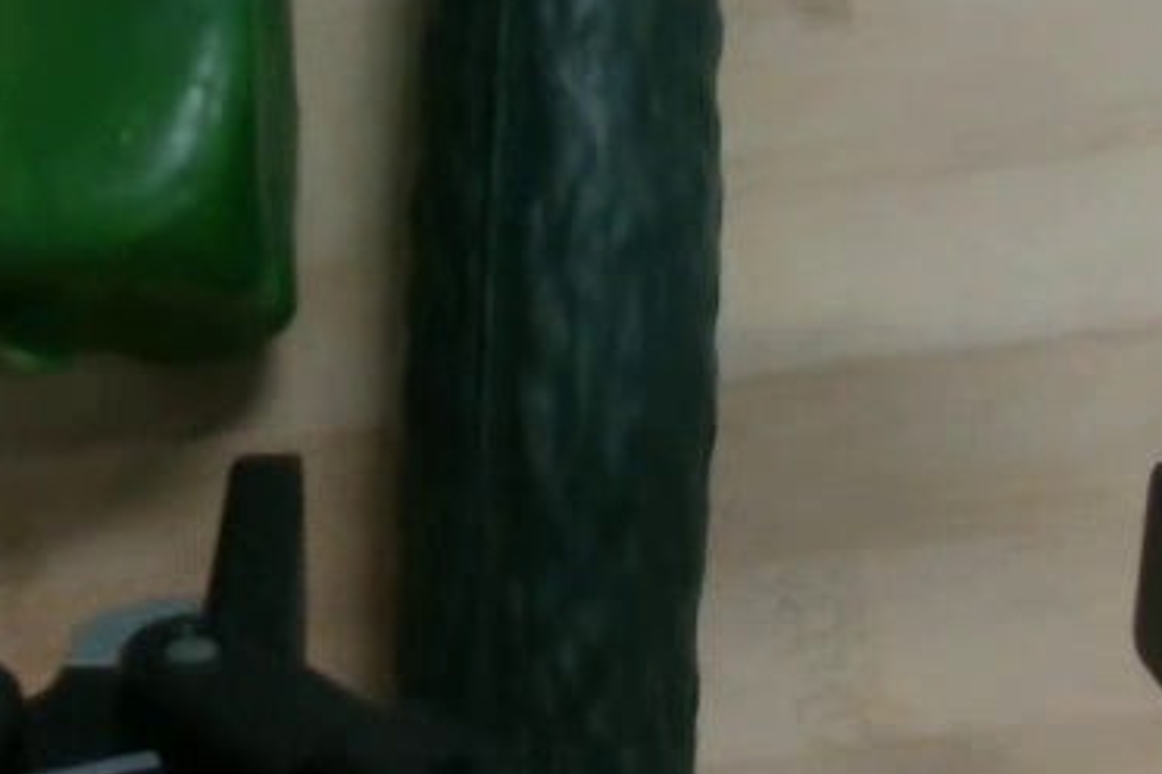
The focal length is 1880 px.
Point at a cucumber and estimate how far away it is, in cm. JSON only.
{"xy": [570, 176], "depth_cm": 23.0}
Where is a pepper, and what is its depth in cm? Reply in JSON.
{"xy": [20, 35], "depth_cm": 21.0}
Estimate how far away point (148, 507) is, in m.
0.254
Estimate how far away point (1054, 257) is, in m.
0.253
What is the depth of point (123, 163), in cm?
20.5
